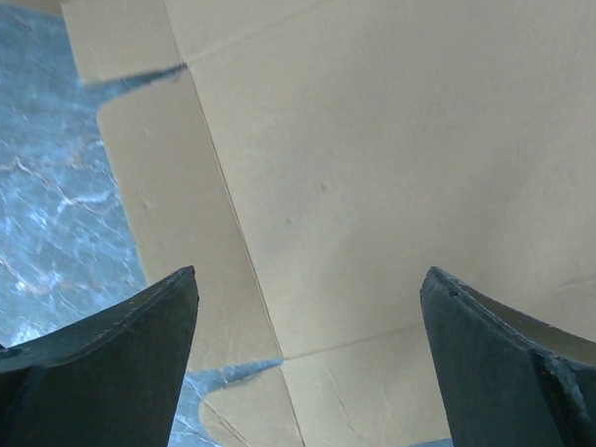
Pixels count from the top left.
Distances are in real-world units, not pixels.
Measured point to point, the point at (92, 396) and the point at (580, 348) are nine centimetres apart.
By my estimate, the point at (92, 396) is eight centimetres from the camera.
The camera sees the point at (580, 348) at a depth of eight centimetres.
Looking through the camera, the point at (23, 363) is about seven centimetres away.
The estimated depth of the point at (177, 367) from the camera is thirteen centimetres.
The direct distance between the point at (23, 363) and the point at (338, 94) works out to twenty centimetres.
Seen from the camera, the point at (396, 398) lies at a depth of twenty-three centimetres.
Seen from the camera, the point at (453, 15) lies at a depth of twenty-two centimetres.
